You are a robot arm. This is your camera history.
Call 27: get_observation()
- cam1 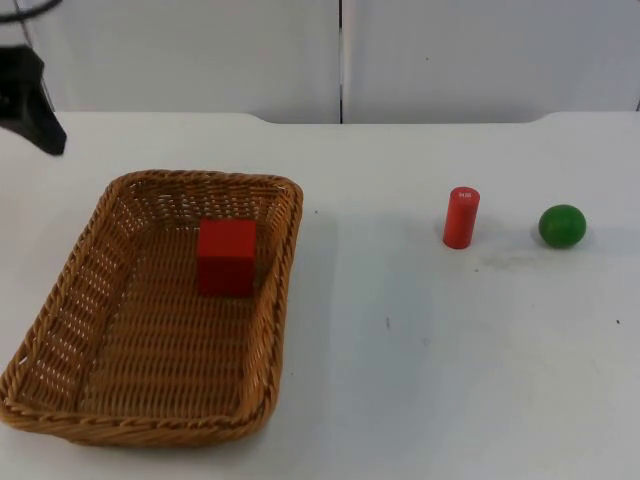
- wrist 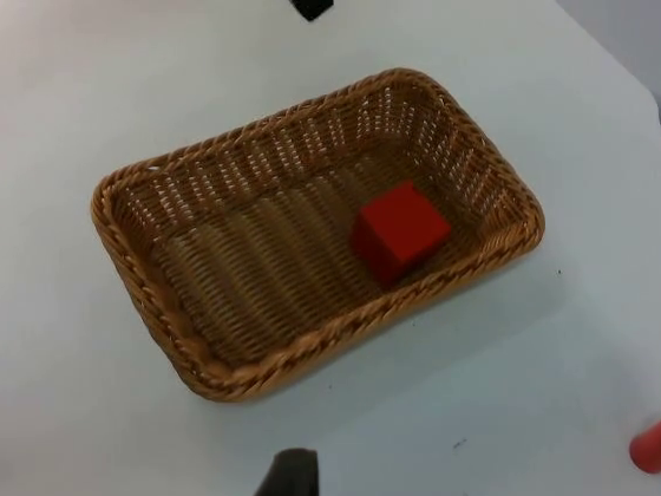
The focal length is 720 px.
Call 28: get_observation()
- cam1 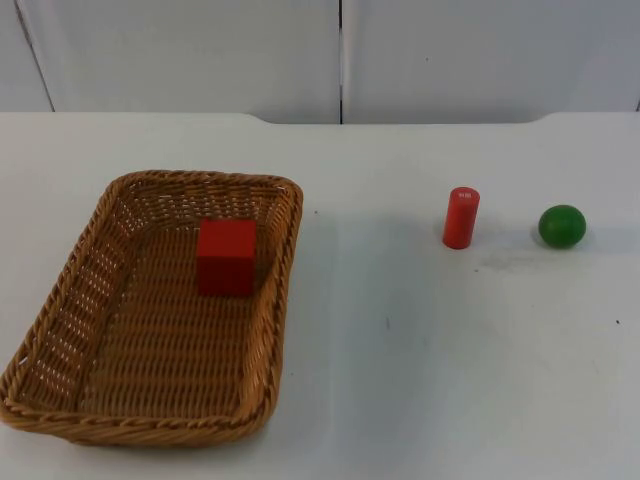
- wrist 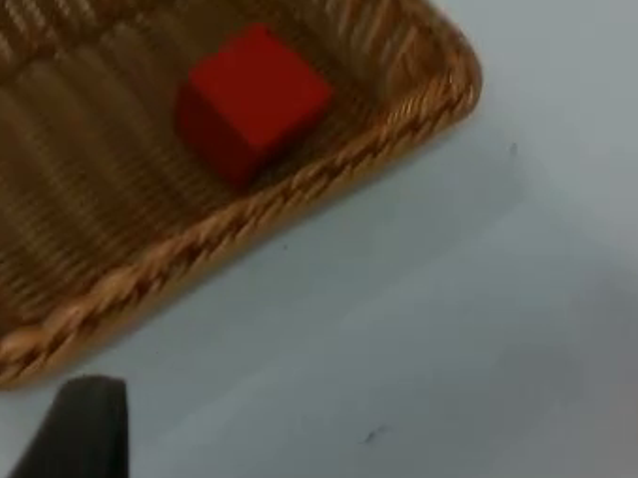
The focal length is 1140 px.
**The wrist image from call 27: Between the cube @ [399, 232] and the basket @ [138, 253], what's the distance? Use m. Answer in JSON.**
{"value_m": 0.182}

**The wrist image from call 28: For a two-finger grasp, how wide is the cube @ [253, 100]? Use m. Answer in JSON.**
{"value_m": 0.067}

